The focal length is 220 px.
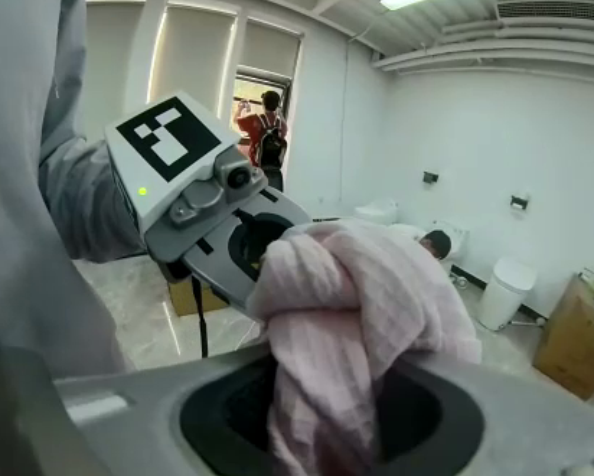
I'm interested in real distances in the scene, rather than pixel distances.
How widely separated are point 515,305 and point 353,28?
3.48 metres

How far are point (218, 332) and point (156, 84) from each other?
259.6 cm

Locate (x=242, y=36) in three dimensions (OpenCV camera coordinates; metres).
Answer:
(-0.717, -2.281, 1.974)

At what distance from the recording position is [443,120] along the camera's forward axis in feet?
7.01

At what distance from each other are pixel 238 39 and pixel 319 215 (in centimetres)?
251.7

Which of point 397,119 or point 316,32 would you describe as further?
point 397,119

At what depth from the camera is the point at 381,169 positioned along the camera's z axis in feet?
10.46

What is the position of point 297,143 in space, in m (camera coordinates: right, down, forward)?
(-0.015, -1.223, 2.707)

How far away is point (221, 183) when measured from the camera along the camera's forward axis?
154 millimetres

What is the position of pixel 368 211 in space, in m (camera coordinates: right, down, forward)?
(0.936, -0.355, 2.755)

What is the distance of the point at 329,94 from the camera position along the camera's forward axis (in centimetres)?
258.1

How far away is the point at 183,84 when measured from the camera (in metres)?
2.08

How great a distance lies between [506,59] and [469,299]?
2.65 metres

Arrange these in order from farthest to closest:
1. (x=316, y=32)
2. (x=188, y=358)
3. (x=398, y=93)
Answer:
(x=398, y=93)
(x=316, y=32)
(x=188, y=358)

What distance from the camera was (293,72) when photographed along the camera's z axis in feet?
7.92

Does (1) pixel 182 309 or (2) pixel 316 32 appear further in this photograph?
(2) pixel 316 32

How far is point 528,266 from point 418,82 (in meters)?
2.74

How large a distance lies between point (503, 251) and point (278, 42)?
11.920 feet

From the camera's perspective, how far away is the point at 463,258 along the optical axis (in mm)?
2137

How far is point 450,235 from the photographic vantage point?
1.99 metres

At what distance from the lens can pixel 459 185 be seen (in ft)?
6.88

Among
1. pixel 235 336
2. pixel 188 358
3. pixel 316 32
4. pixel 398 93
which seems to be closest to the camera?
pixel 188 358

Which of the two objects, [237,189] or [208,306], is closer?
[237,189]
